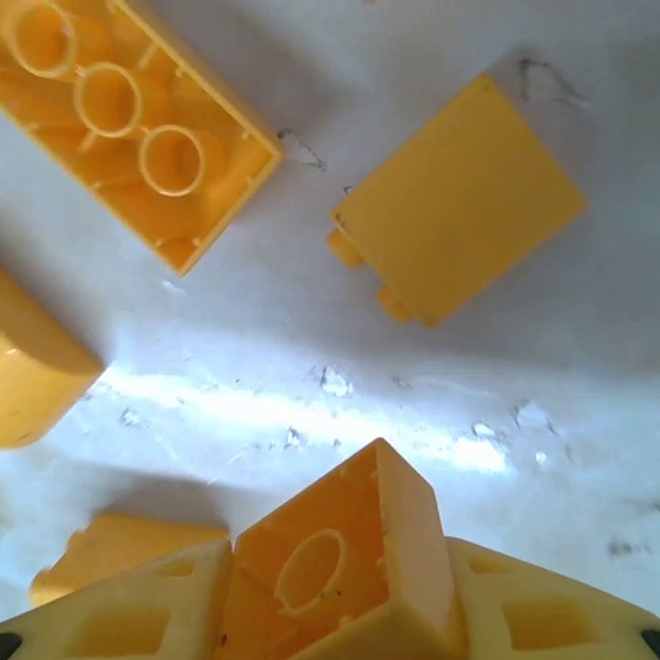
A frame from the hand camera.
Q1. Before the grasp: does the orange lego seen at column 471, row 195 fit within a 20 millimeters grip aperture?
A: No B: Yes
A1. A

Q2. Estimate the distance between the camera and the orange lego seen at column 471, row 195.
A: 108 millimeters B: 43 millimeters C: 68 millimeters
A2. A

